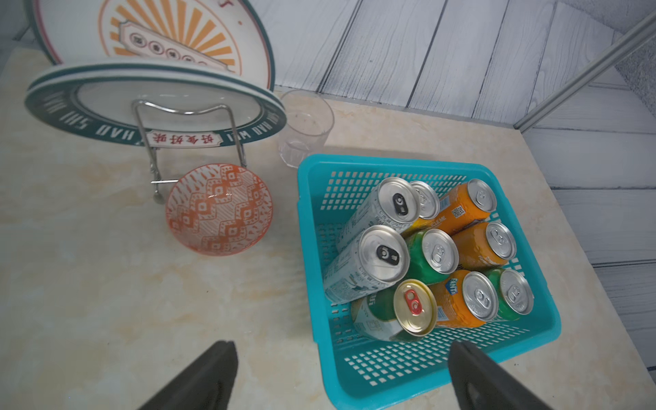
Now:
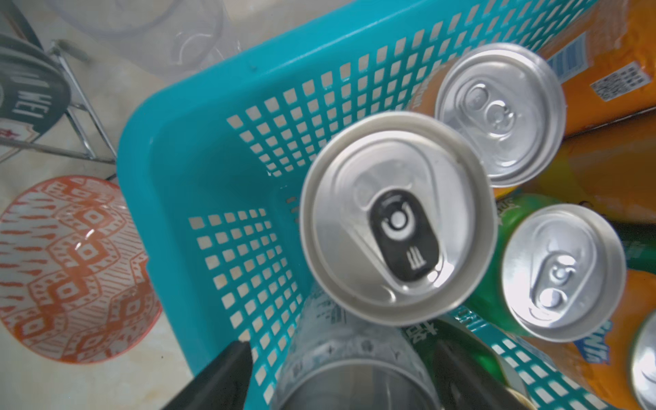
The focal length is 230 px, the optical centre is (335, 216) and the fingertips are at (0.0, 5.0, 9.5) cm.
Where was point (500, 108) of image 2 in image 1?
[422, 197]
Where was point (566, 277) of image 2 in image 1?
[441, 252]
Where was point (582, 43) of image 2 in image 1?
[447, 198]
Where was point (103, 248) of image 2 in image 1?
[226, 192]
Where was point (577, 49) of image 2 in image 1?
[446, 199]
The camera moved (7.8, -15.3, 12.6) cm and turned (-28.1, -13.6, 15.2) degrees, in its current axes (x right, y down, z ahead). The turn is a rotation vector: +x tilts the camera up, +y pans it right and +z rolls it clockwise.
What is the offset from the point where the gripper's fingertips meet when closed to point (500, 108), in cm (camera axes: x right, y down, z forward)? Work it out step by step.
In image 1: (422, 197)
Lens distortion: small
Without the rotation = (422, 197) rotated by (28.1, 13.6, -15.2) degrees = (493, 11)
Parallax in y = 11 − 108 = -97 px
Pixels from centre = 11 − 216 = -205 px
Depth = (focal length × move down − pixels from centre × move ahead) / parallax = (230 × (-15.3) − (-205) × 12.6) / (-97) = (-3519 − (-2583)) / (-97) = -936 / (-97) = 9.6 cm
Right of the camera ≈ 6.8 cm
Down from the camera ≈ -4.3 cm
Offset = (right, down, depth) − fingertips = (6.8, -4.3, 9.6) − (0.0, 5.0, 9.5) = (6.8, -9.3, 0.1) cm
If I closed now, would that point be between the fingertips? no
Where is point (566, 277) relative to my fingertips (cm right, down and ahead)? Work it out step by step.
In image 1: (441, 252)
Lens distortion: small
Without the rotation = (441, 252) rotated by (28.1, 13.6, -15.2) degrees = (521, 86)
Parallax in y = 86 − 277 = -191 px
Pixels from centre = 86 − 216 = -130 px
Depth = (focal length × move down − pixels from centre × move ahead) / parallax = (230 × (-15.3) − (-130) × 12.6) / (-191) = (-3519 − (-1638)) / (-191) = -1881 / (-191) = 9.8 cm
Right of the camera ≈ 9.9 cm
Down from the camera ≈ 2.4 cm
Offset = (right, down, depth) − fingertips = (9.9, 2.4, 9.8) − (0.0, 5.0, 9.5) = (9.9, -2.6, 0.3) cm
If I closed now, would that point be between the fingertips? no
